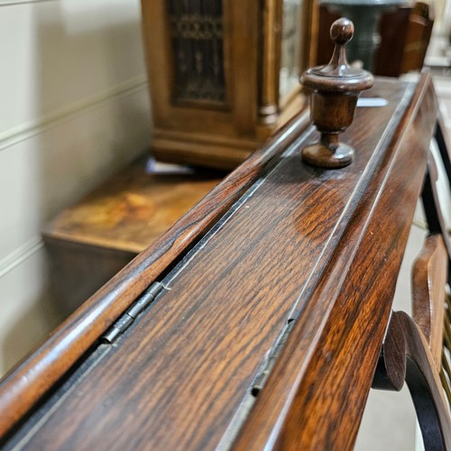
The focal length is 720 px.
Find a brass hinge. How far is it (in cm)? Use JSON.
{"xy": [271, 358], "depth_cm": 43.9}
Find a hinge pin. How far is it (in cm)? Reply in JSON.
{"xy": [133, 313], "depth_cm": 47.3}
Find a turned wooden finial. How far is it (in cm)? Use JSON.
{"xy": [335, 101], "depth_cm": 64.6}
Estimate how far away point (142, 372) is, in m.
0.433
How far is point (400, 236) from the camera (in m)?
0.588
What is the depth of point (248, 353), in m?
0.445
